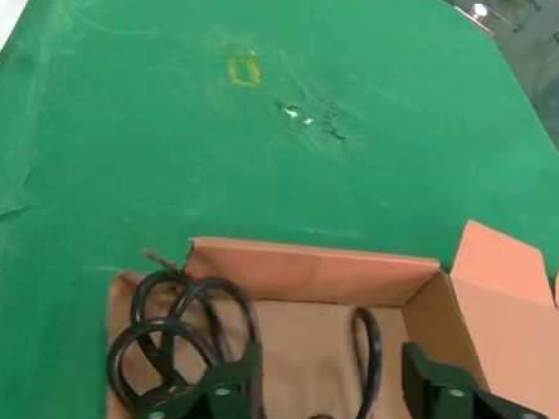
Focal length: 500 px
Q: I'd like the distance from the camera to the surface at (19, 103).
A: 30.5 cm
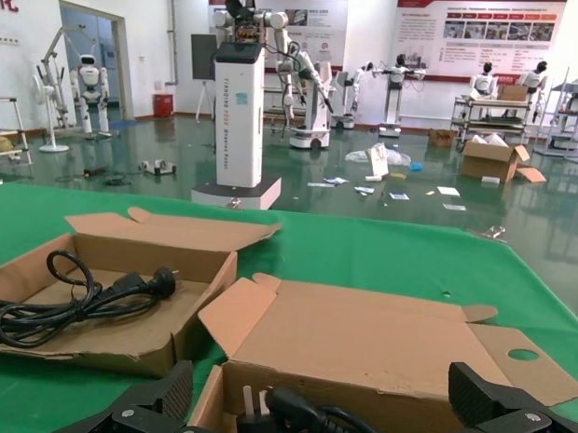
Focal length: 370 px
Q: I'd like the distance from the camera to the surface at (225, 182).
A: 272.1 cm
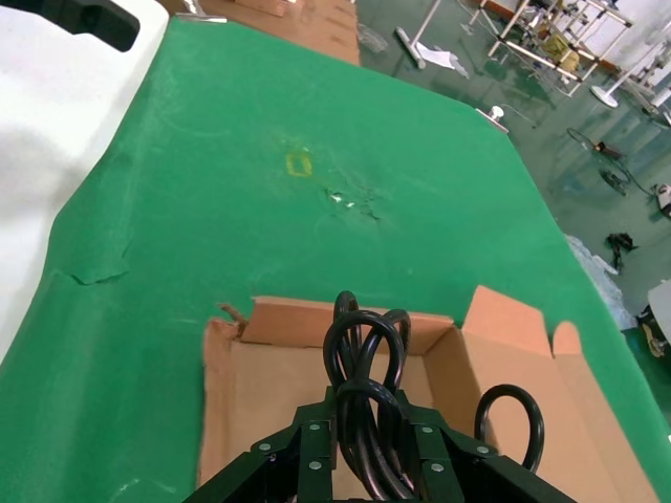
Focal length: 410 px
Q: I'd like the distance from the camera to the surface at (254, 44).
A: 61.1 cm
